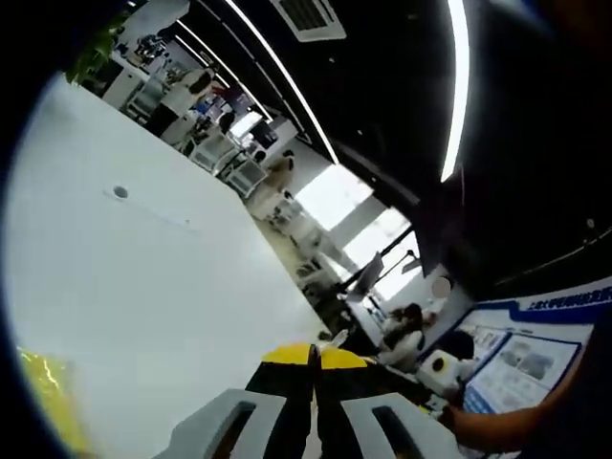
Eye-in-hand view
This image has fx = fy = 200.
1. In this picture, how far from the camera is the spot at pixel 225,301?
38.2 centimetres
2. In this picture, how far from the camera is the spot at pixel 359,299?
100.9 centimetres
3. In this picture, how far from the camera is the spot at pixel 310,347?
10.1 centimetres
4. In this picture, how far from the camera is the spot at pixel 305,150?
599.1 centimetres
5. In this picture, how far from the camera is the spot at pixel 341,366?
7.9 centimetres
